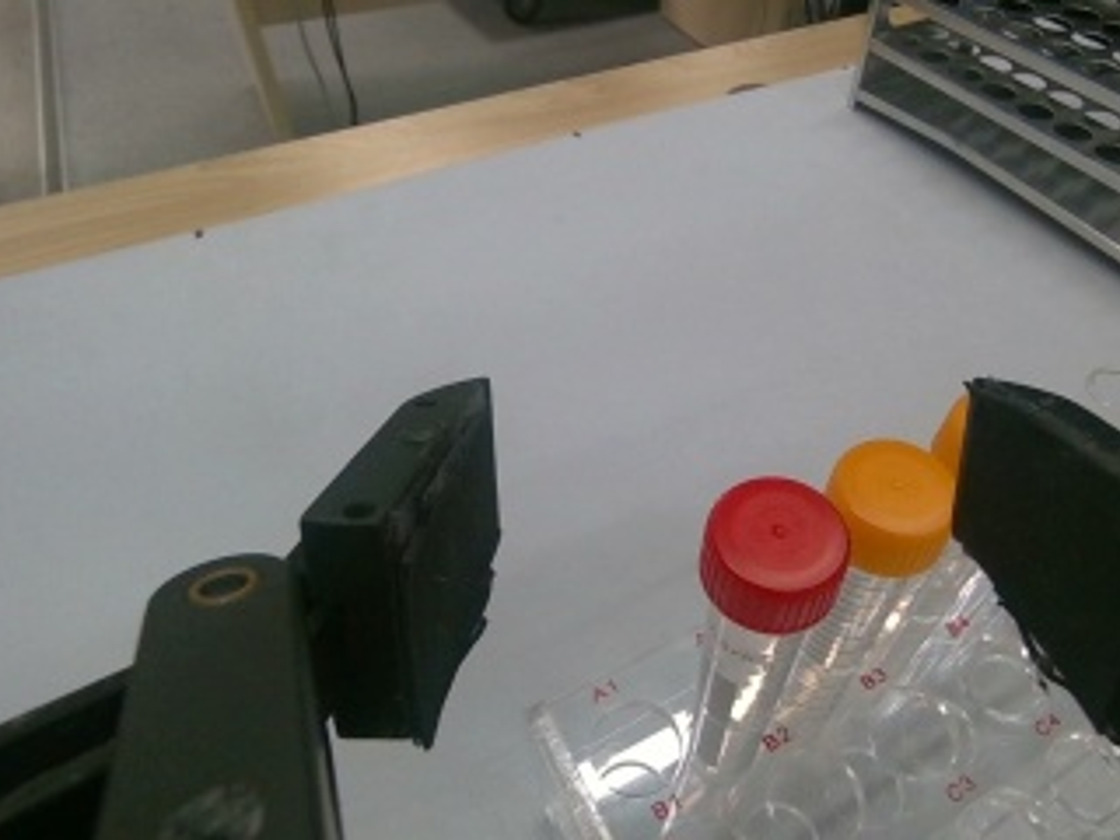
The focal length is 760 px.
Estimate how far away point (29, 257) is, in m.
0.366
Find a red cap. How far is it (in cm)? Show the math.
Location: (778, 533)
Opposite edges: (773, 477), (773, 631)
Size in the image = 631 - 477 = 154 px
Actual size: about 2.2 cm
Distance = focal length * actual size / size in the image = 760 * 2.2 / 154 = 10.9 cm
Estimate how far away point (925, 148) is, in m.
0.436
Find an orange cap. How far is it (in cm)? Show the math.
Location: (890, 488)
Opposite edges: (890, 442), (890, 575)
Size in the image = 575 - 442 = 133 px
Actual size: about 2.2 cm
Distance = focal length * actual size / size in the image = 760 * 2.2 / 133 = 12.6 cm
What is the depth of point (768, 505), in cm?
11.2
